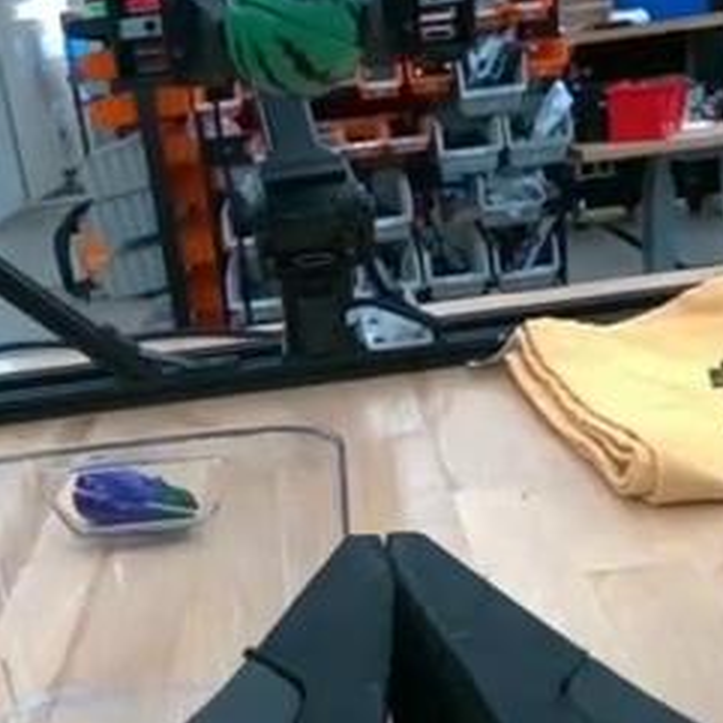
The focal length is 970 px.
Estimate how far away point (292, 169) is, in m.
0.687
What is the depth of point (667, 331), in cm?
63.7
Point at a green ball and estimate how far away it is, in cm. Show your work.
Position in the image: (292, 7)
Opposite edges: (227, 22), (358, 8)
Size in the image = √((358 - 227)² + (22 - 8)²) = 132 px
Real size ≈ 5.2 cm
Depth = focal length · real size / size in the image = 970 · 5.2 / 132 = 38.2 cm
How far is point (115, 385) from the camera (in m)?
0.720
